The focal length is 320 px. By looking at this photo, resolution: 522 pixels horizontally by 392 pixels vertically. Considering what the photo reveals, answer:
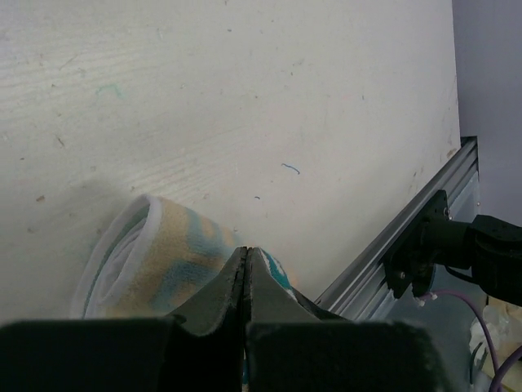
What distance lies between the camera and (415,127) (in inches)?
17.27

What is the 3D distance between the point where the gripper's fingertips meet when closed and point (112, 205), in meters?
0.085

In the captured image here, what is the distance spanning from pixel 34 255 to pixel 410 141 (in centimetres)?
42.8

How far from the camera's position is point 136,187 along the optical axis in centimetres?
18.5

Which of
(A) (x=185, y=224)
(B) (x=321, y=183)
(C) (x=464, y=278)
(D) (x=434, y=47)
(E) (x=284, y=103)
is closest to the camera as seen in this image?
(A) (x=185, y=224)

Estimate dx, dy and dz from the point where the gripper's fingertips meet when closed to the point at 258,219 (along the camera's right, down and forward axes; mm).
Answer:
(2, -8, 104)

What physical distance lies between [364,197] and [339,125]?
0.296 feet

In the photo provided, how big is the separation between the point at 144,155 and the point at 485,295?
0.865 meters

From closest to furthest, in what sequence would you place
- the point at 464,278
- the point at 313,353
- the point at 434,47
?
the point at 313,353 < the point at 464,278 < the point at 434,47

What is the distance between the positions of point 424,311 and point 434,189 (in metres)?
0.193

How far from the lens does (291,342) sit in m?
0.032

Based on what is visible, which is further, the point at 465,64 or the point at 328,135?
the point at 465,64

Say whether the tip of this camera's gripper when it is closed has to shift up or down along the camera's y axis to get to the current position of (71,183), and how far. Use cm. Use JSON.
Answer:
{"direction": "up", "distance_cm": 3.2}

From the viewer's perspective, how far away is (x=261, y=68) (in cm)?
24.2

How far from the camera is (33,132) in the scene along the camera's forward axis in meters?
0.150

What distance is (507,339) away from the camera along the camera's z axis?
75.8 centimetres

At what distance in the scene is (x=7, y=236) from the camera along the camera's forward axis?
146 millimetres

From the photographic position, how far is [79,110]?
0.532ft

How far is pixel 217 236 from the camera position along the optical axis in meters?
0.129

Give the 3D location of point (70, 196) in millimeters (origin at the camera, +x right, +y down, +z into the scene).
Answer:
(-101, -1, 162)

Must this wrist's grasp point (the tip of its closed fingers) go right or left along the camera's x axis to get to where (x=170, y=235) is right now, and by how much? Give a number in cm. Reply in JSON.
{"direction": "left", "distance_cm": 2.6}

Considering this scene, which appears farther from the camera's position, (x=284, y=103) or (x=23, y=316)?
(x=284, y=103)

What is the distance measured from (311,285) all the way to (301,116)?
0.158 meters

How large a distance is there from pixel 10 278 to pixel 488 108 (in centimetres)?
71.0

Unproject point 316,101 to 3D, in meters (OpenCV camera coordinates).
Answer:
(0.046, -0.088, 0.290)

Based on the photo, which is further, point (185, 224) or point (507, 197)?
point (507, 197)

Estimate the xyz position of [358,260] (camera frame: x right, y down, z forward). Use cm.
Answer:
(10.5, 7.1, 36.1)
